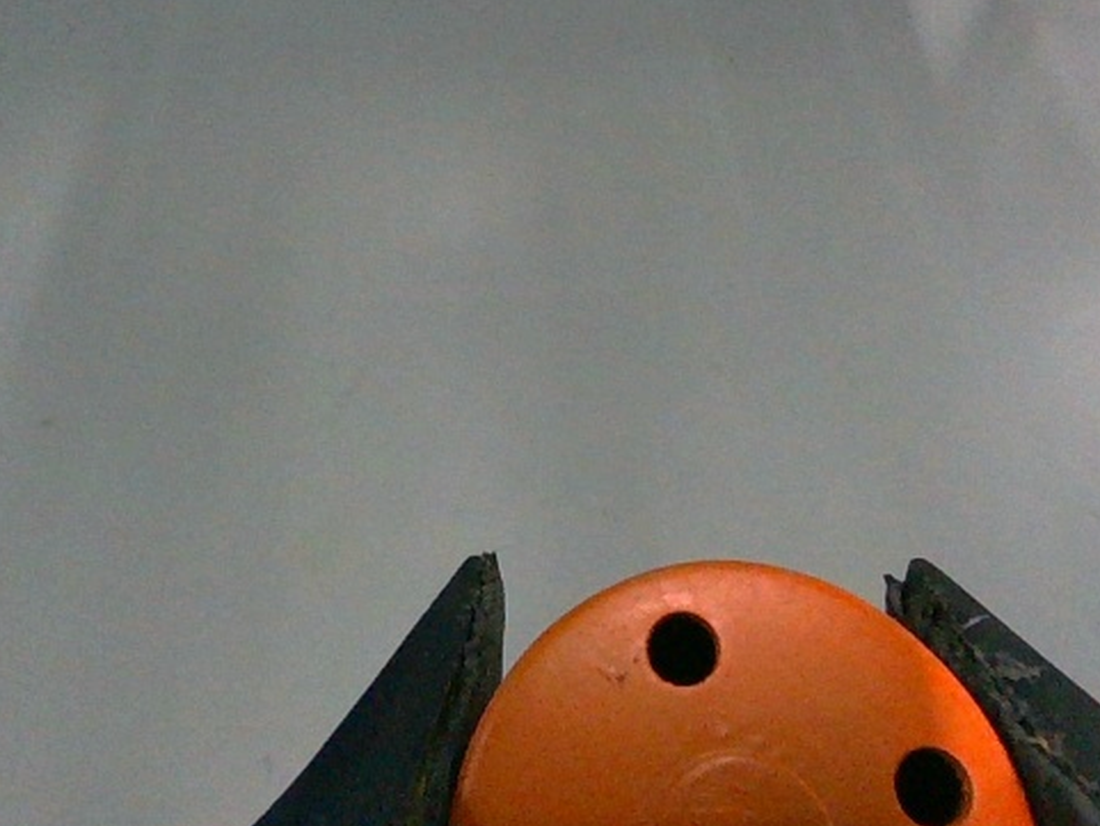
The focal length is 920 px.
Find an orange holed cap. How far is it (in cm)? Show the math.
Position in the image: (728, 749)
Edge pixels: (472, 748), (1002, 748)
Size in pixels = 1002 - 472 = 530 px
Physical size ≈ 4.3 cm
Depth = focal length * physical size / size in pixels = 920 * 4.3 / 530 = 7.5 cm
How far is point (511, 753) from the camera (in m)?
0.07
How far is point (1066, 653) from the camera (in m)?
0.62
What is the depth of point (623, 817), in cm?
6.9
